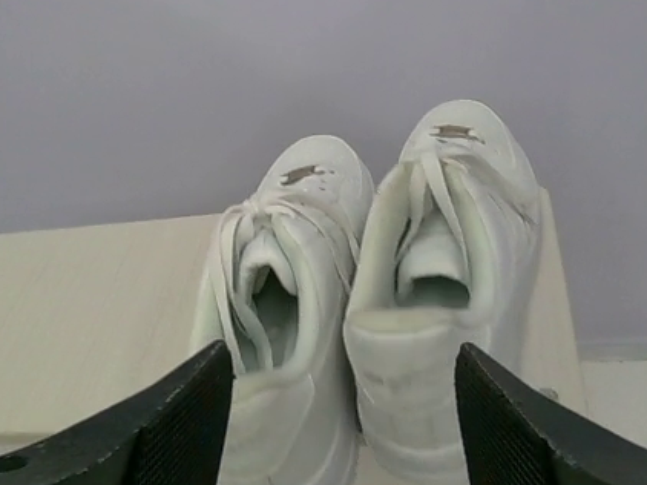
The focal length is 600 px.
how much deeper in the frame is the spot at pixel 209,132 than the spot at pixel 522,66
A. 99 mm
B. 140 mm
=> A.
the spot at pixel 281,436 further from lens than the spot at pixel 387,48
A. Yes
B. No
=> B.
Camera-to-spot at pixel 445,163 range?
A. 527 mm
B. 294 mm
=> B.
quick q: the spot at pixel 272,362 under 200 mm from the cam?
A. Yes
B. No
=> B.
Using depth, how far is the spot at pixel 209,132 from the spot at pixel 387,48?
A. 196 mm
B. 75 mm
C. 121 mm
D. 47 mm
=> A.
